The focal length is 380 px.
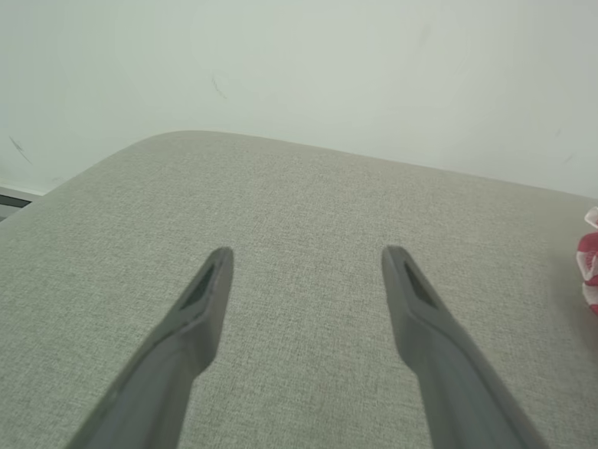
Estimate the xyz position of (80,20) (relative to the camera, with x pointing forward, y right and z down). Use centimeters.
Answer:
(64.4, -37.4, -35.1)

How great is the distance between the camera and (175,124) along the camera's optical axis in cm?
69.8

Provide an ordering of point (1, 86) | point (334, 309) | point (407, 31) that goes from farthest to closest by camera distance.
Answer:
point (1, 86), point (407, 31), point (334, 309)

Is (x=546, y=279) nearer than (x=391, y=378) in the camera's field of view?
No

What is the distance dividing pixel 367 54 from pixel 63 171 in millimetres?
678

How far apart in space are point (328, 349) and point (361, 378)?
2.4 cm

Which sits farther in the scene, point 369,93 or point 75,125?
point 75,125

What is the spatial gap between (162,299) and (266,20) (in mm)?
505

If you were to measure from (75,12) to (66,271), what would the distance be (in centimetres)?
59.7

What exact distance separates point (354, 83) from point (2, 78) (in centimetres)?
69.1

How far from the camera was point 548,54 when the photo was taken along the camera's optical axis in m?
0.522

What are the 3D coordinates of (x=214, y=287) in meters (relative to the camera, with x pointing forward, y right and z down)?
(0.089, -0.020, 0.015)

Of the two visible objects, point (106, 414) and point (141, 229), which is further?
point (141, 229)

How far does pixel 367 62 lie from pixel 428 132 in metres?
0.149

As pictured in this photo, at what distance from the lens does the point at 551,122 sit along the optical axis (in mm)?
561

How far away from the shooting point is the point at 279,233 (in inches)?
11.55

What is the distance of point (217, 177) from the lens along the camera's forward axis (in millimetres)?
376

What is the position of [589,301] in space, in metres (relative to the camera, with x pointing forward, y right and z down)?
(0.247, 0.203, 0.054)

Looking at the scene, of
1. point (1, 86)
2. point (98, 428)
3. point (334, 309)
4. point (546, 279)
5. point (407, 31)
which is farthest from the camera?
point (1, 86)

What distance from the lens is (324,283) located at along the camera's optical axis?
0.816ft

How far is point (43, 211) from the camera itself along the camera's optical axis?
0.324m

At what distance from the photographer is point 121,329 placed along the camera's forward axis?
213 millimetres

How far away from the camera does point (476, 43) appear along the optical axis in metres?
0.536
